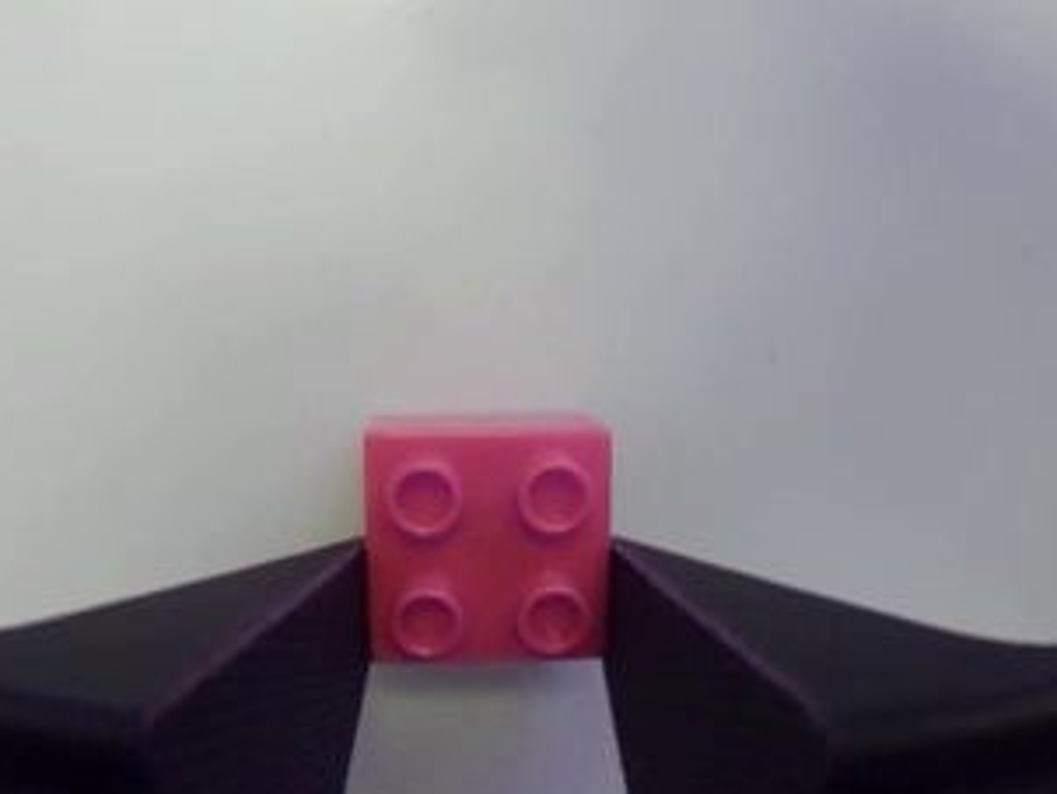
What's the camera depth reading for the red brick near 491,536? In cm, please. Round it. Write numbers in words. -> ten centimetres
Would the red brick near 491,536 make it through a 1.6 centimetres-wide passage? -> nope
